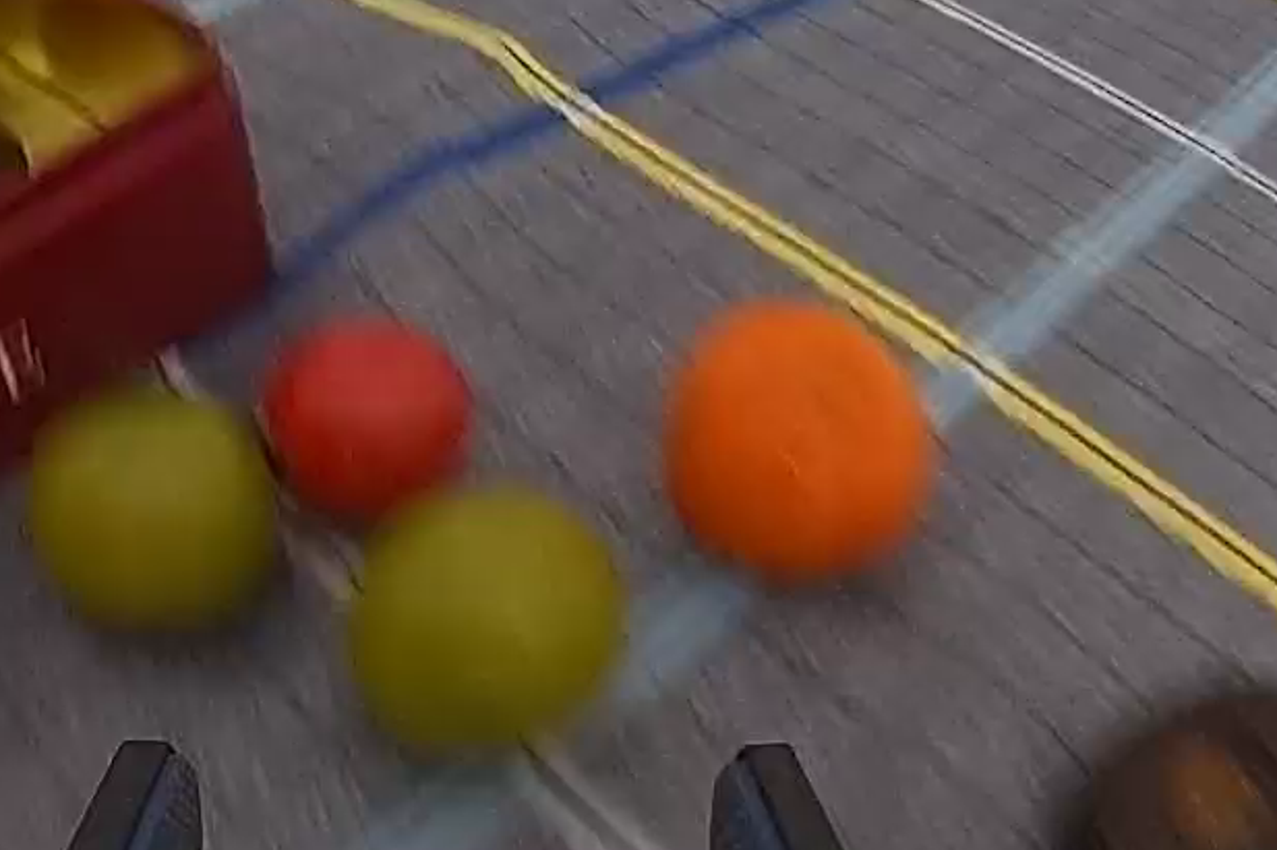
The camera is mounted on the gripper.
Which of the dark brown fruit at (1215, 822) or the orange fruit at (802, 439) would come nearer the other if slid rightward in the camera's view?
the orange fruit
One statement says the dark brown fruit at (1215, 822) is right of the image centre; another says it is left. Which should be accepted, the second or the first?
the first
